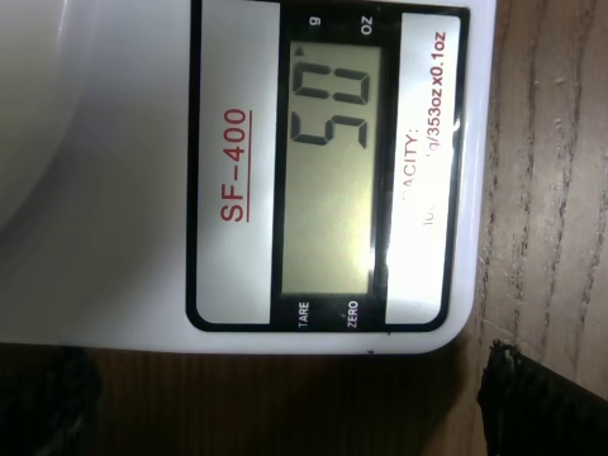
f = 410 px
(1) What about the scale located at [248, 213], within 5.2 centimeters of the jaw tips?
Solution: yes
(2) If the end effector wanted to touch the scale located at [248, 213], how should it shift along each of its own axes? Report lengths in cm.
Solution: 0.8 centimeters left; 3.7 centimeters up; 0.9 centimeters forward
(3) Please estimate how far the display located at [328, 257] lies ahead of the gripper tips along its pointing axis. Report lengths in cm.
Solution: ~0.6 centimeters
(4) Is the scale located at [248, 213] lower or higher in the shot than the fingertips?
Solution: higher
